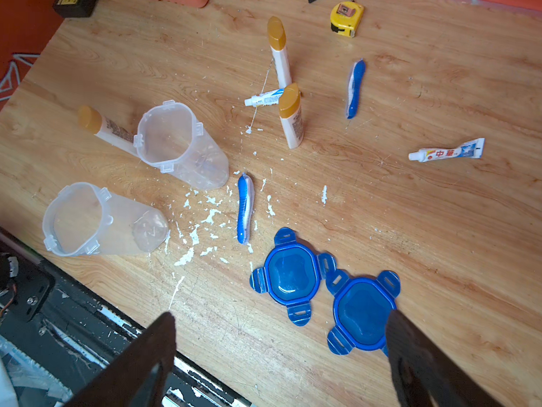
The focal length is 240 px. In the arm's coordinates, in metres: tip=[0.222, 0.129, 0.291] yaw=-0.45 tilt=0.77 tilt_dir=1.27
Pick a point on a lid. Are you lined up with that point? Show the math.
Lid: at (364, 295)
Spot straight below the gripper: (308, 281)
Gap right in the image ≈ 0.077 m
Gap up in the image ≈ -0.016 m
Image right, in the arm's axes = (cos(yaw), sin(yaw)) = (cos(-0.45), sin(-0.45)) = (0.900, -0.435)
Image up, in the arm's axes = (-sin(yaw), cos(yaw)) = (0.435, 0.900)
Move = gap right × image right + gap up × image up = 0.077 × (0.900, -0.435) + (-0.016) × (0.435, 0.900) = (0.062, -0.048) m
Goal = tip + move = (0.222, 0.129) + (0.062, -0.048) = (0.284, 0.081) m
Length of the move = √(0.062² + (-0.048)²) = 0.078 m
Lined up (within 0.02 m)? 0.078 ≥ 0.02, so no
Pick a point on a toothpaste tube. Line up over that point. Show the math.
Toothpaste tube: at (471, 149)
Spot straight below the gripper: (308, 281)
Gap right in the image ≈ 0.246 m
Gap up in the image ≈ 0.178 m
Image right, in the arm's axes = (cos(yaw), sin(yaw)) = (cos(-0.45), sin(-0.45)) = (0.900, -0.435)
Image up, in the arm's axes = (-sin(yaw), cos(yaw)) = (0.435, 0.900)
Move = gap right × image right + gap up × image up = 0.246 × (0.900, -0.435) + 0.178 × (0.435, 0.900) = (0.299, 0.053) m
Goal = tip + move = (0.222, 0.129) + (0.299, 0.053) = (0.521, 0.182) m
Length of the move = √(0.299² + 0.053²) = 0.304 m
Lined up before the move (within 0.02 m)? 0.304 ≥ 0.02, so no
